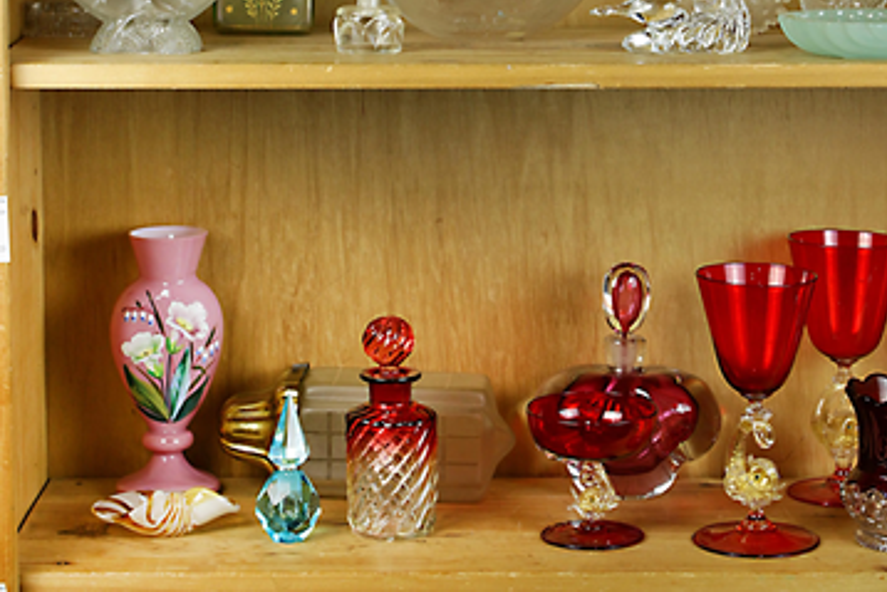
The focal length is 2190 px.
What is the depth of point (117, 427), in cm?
171.0
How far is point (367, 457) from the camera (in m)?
1.569
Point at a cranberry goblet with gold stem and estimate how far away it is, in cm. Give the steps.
Position in the image: (843, 333)
Edge pixels: (826, 504), (853, 231)
Span in pixels = sqrt((853 - 826)^2 + (504 - 231)^2) = 274 px
Physical span ≈ 20.6 cm
Distance from the camera = focal length * physical span / span in pixels = 2190 * 20.6 / 274 = 164.6 cm
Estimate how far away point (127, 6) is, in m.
1.516
